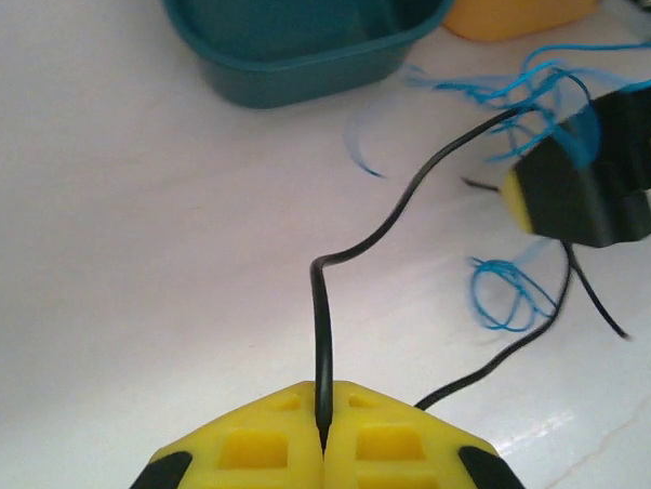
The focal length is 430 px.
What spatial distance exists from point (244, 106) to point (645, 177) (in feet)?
0.714

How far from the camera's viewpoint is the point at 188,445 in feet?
0.214

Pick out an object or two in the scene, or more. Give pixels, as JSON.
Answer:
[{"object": "thin black cable", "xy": [398, 208]}]

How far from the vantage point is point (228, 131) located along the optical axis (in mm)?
270

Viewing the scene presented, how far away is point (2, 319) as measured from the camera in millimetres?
232

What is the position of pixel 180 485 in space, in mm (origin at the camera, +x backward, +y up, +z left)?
(-55, -32, 19)

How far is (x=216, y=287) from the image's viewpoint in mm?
251

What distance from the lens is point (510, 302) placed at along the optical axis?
27.3 cm

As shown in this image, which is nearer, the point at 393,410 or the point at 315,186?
the point at 393,410

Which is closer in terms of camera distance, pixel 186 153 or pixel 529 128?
pixel 186 153

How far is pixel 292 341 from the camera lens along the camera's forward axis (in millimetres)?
251

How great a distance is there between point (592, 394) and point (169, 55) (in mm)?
348

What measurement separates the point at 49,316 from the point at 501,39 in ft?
1.134

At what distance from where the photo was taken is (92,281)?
0.795 feet

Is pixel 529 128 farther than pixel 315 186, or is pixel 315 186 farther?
pixel 529 128

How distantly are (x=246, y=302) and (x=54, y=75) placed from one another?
0.188 metres

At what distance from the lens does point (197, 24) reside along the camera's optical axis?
27.7cm

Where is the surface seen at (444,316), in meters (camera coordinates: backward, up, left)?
(-0.266, -0.045, -0.074)
